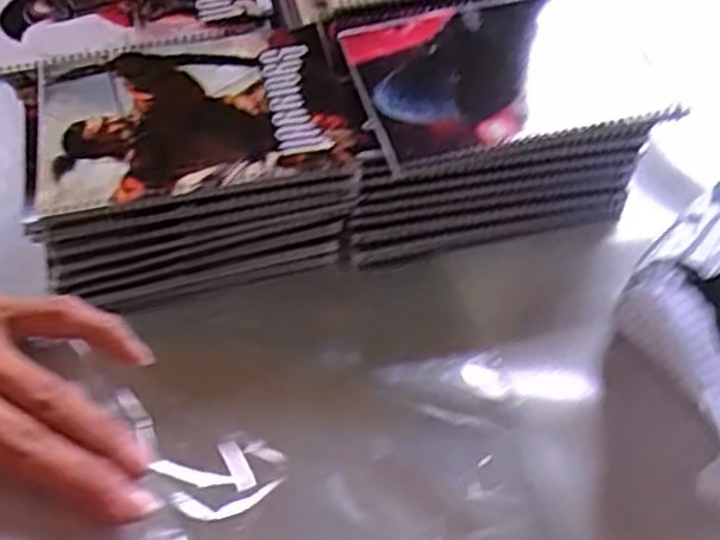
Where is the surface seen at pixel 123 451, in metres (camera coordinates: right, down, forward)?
(-0.080, 0.061, 0.284)

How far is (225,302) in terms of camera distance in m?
0.59

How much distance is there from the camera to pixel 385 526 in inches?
18.64

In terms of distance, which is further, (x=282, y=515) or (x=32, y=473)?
(x=282, y=515)

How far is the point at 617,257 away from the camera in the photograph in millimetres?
610

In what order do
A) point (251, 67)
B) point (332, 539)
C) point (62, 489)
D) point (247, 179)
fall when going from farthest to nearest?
point (251, 67) → point (247, 179) → point (332, 539) → point (62, 489)

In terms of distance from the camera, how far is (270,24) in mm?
619

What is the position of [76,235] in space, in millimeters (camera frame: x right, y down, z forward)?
(-175, -21, 517)

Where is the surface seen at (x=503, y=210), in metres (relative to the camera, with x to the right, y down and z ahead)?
(0.099, -0.042, 0.591)

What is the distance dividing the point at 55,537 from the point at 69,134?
0.33 meters

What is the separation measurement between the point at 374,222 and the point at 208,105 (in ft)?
0.45

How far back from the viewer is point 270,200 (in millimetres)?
531

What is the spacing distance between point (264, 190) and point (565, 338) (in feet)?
0.70

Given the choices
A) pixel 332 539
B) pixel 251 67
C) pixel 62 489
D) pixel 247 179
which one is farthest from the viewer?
pixel 251 67

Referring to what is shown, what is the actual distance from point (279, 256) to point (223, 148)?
0.09m

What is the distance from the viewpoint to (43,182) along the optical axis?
52.1 cm

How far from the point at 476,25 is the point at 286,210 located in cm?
20.5

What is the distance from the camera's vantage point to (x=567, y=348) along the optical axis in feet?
1.80

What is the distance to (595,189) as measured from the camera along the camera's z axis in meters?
0.59

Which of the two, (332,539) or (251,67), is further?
(251,67)

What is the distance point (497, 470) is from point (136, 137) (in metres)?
0.30

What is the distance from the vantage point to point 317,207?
551mm

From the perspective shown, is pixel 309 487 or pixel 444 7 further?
pixel 444 7
